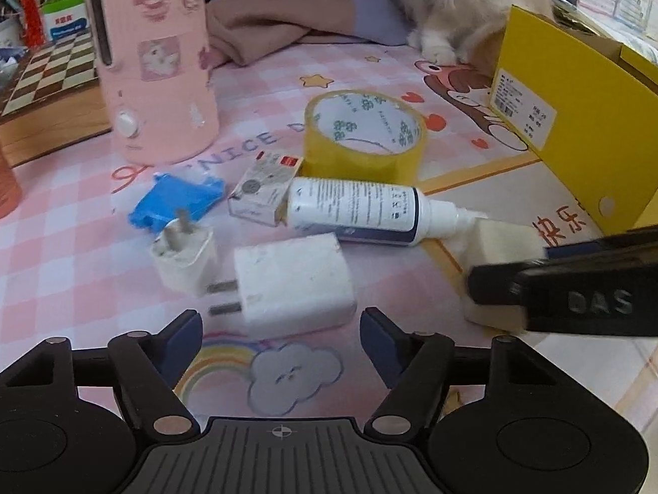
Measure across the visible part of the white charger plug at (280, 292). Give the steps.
Actual span ≈ 4.4 cm
Edges: (272, 242), (288, 336)
Span in pixels = √((288 - 272)² + (336 - 242)²) = 95 px
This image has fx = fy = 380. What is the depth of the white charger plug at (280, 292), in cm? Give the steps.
Distance = focal length × actual span / span in pixels = 380 × 4.4 / 95 = 17.6 cm
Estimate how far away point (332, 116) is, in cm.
27.2
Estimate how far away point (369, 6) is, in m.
0.44
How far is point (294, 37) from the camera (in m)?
0.44
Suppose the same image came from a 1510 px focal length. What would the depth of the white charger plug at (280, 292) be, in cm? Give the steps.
Distance = focal length × actual span / span in pixels = 1510 × 4.4 / 95 = 69.9 cm
